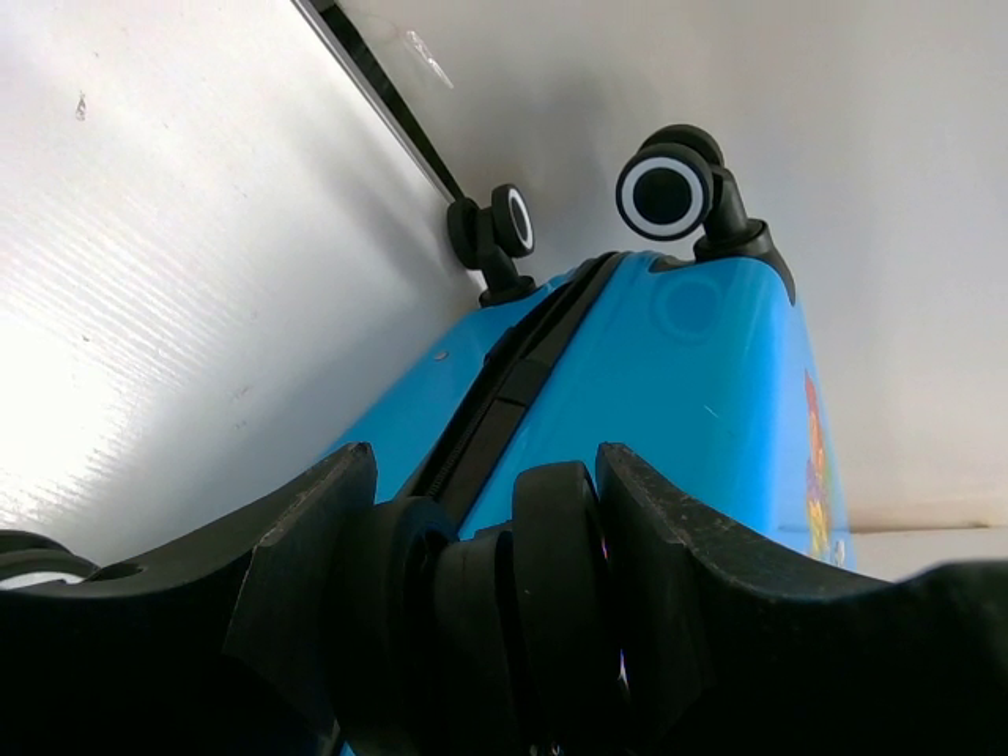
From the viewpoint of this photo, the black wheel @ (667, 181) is 13.3 in away.
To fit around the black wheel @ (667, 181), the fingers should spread 2.1 in.
